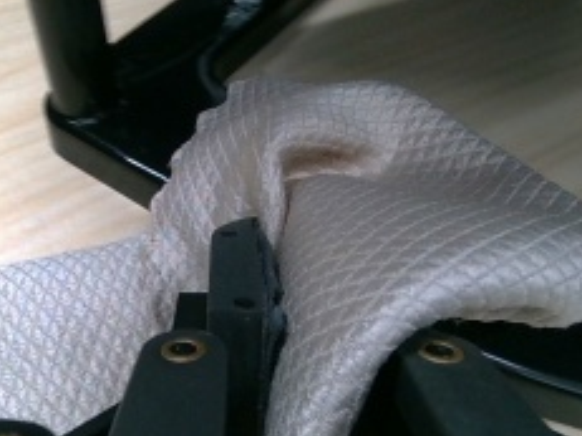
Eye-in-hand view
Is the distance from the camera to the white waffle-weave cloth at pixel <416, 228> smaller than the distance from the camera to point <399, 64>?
Yep
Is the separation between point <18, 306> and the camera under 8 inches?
Yep
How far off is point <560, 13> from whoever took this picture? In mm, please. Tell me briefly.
Seen from the camera, point <560, 13> lies at a depth of 215 millimeters.
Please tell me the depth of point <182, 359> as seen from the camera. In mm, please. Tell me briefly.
Relative to the camera, point <182, 359> sits at a depth of 63 millimeters.
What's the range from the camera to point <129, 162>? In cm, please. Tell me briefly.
Point <129, 162> lies at roughly 13.3 centimeters from the camera.
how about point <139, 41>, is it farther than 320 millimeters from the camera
Nope
